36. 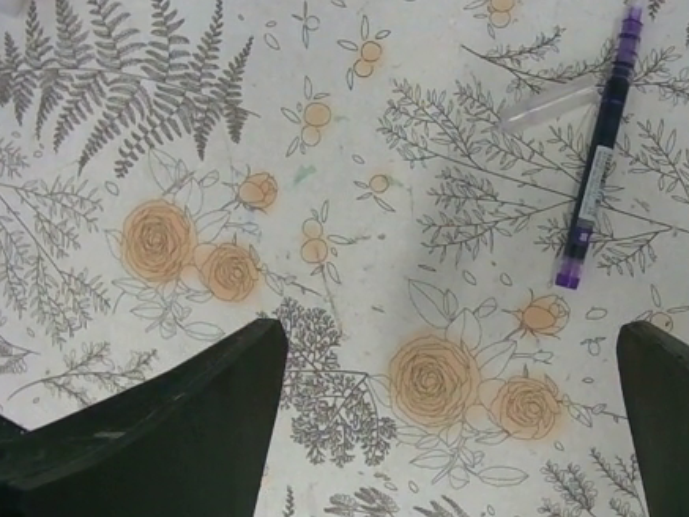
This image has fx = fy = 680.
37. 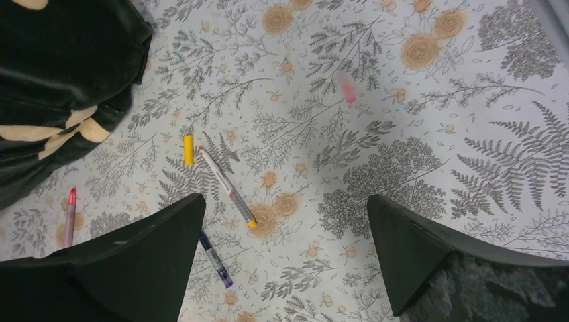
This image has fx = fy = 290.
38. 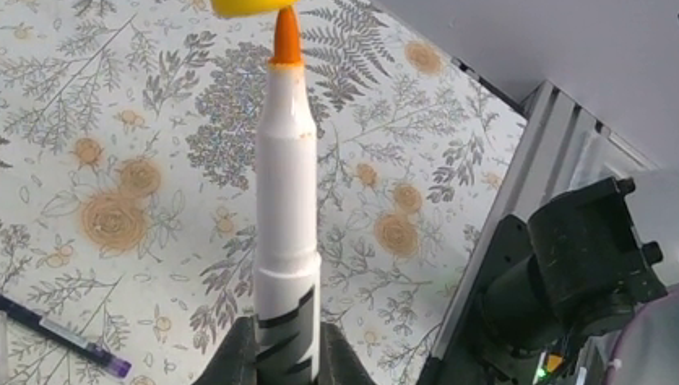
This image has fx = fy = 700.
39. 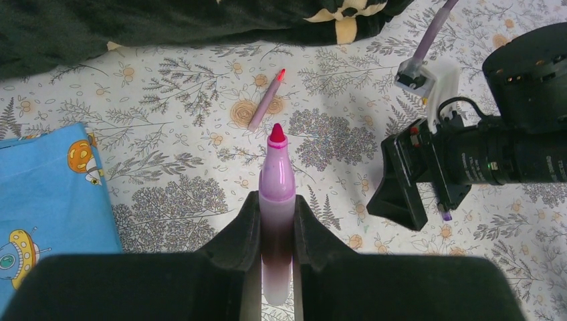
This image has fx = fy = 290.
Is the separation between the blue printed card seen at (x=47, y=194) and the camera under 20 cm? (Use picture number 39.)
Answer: no
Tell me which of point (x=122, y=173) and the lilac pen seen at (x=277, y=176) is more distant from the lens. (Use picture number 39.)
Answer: point (x=122, y=173)
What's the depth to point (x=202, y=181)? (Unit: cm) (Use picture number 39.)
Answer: 35.0 cm
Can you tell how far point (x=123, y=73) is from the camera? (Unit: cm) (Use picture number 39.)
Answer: 36.2 cm
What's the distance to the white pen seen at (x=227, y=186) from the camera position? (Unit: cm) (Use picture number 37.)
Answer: 38.8 cm
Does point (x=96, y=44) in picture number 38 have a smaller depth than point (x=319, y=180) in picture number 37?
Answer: no
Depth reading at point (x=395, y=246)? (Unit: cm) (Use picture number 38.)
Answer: 55.3 cm
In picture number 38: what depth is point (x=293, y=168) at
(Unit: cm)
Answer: 9.2 cm
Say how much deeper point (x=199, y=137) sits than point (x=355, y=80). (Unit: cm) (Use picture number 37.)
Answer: 6.3 cm
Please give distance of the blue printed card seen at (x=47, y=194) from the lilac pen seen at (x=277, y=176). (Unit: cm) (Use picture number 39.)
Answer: 31.3 cm
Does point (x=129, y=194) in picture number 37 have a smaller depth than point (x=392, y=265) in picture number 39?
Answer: no
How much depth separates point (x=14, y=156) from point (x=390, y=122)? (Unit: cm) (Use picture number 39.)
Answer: 12.9 cm
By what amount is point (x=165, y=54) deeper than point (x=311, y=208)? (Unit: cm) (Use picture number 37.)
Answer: 6.6 cm
